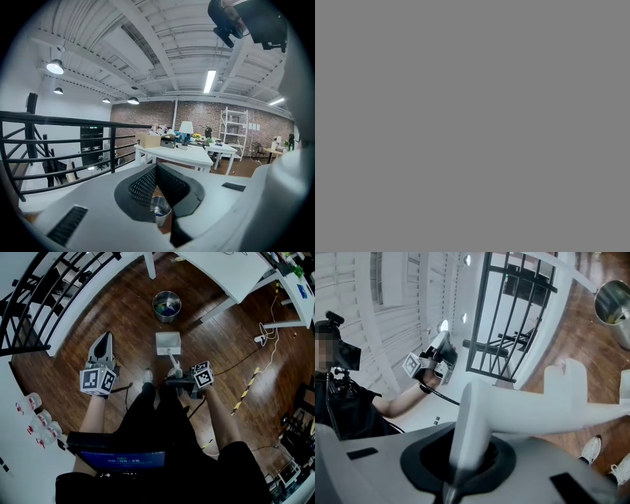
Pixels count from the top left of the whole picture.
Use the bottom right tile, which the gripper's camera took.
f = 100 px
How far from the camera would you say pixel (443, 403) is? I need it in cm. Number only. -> 249.9
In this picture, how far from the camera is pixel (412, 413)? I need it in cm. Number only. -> 207.4
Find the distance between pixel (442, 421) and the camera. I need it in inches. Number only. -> 85.6
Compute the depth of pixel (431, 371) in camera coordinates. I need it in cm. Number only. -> 29.4
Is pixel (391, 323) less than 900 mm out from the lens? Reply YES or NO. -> NO
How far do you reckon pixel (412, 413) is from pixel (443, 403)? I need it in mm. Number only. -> 863
